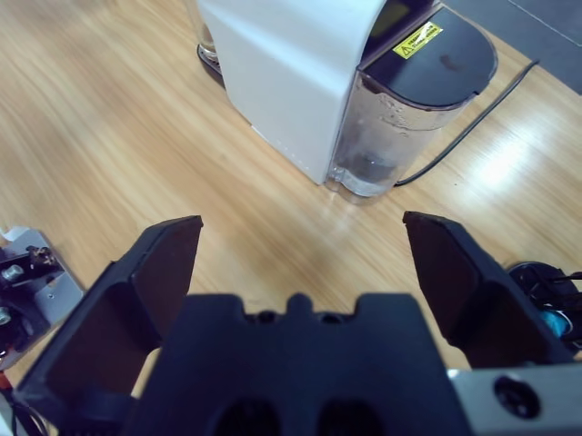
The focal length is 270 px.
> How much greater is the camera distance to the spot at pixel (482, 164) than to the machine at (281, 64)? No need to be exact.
about 14 cm
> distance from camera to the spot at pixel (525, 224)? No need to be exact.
about 34 cm
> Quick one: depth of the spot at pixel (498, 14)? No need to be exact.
about 156 cm
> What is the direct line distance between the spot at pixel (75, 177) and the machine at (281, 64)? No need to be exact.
about 29 cm
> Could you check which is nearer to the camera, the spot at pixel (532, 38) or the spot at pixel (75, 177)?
the spot at pixel (75, 177)
